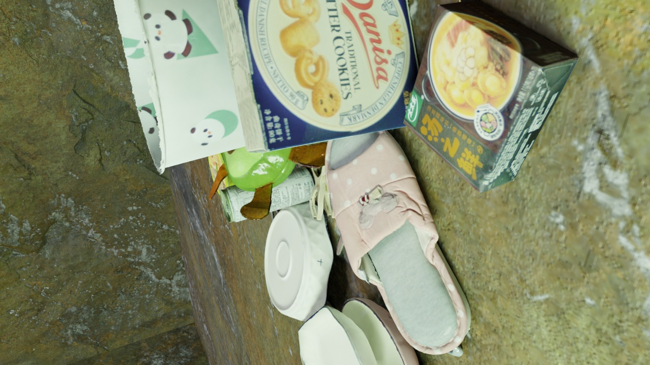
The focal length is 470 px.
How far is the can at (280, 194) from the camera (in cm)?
75.4
